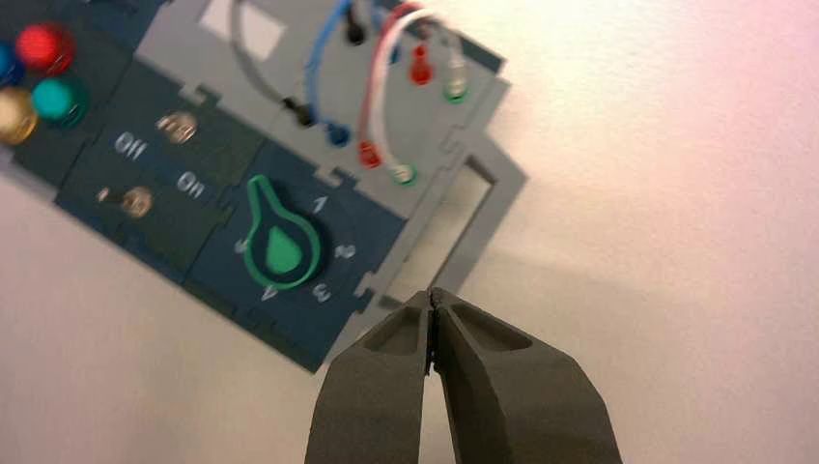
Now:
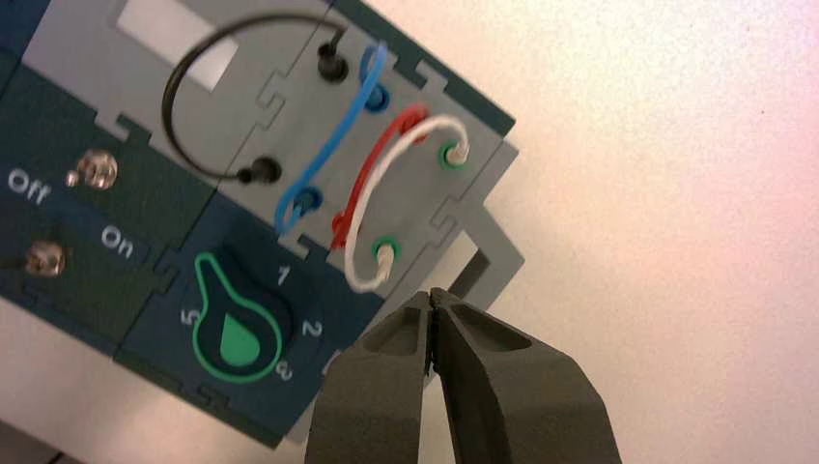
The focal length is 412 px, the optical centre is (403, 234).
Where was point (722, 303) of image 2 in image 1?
[689, 230]
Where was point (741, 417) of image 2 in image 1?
[775, 338]
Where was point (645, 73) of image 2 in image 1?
[514, 66]
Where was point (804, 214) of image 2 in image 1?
[722, 122]
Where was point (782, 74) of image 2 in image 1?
[633, 21]
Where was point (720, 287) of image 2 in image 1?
[678, 216]
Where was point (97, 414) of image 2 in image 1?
out of view
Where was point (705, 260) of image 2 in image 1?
[650, 196]
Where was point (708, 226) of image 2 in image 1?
[636, 166]
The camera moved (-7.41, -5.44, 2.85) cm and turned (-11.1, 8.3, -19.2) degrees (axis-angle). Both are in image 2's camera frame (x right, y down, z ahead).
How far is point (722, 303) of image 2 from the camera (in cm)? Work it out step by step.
Match in image 1: (689, 230)
Lens distortion: small
Without the rotation = (689, 230) rotated by (11.1, -8.3, 19.2) degrees = (608, 232)
Shift in x = 608 − 722 = -114 px
Pixels from centre = 608 − 403 = 205 px
Depth = (focal length × move right − pixels from centre × move ahead) / shift = (412 × (-7.41) − 205 × 2.85) / (-114) = (-3052.92 − 584.25) / (-114) = -3637.17 / (-114) = 31.9 cm
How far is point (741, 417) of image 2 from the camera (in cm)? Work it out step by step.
Match in image 1: (775, 338)
Lens distortion: small
Without the rotation = (775, 338) rotated by (11.1, -8.3, 19.2) degrees = (632, 341)
Shift in x = 632 − 741 = -109 px
Pixels from centre = 632 − 403 = 229 px
Depth = (focal length × move right − pixels from centre × move ahead) / shift = (412 × (-7.41) − 229 × 2.85) / (-109) = (-3052.92 − 652.65) / (-109) = -3705.57 / (-109) = 34.0 cm
